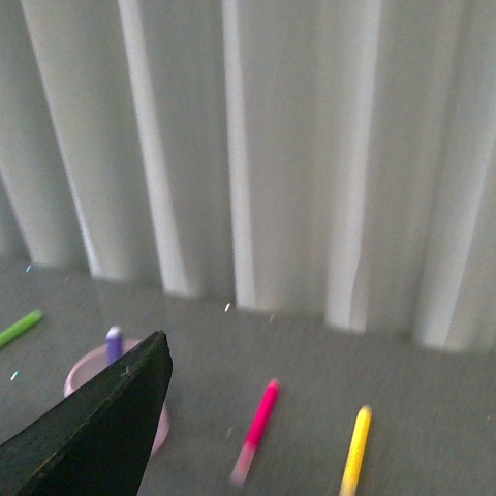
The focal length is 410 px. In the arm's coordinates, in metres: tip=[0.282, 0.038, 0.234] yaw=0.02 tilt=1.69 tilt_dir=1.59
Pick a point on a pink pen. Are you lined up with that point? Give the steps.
Pink pen: pixel (259, 423)
Where the gripper would land if lowered vertically: below the image
Gap right in the image ≈ -0.053 m
Gap up in the image ≈ 0.282 m
Image right, in the arm's axes = (cos(yaw), sin(yaw)) = (cos(0.02), sin(0.02)) = (1.000, 0.020)
Image up, in the arm's axes = (-sin(yaw), cos(yaw)) = (-0.020, 1.000)
Move = gap right × image right + gap up × image up = -0.053 × (1.000, 0.020) + 0.282 × (-0.020, 1.000) = (-0.059, 0.281) m
Target = tip + move = (0.282, 0.038) + (-0.059, 0.281) = (0.223, 0.319) m
Length of the move = √((-0.059)² + 0.281²) = 0.287 m
Lined up (within 0.02 m)? 0.287 ≥ 0.02, so no
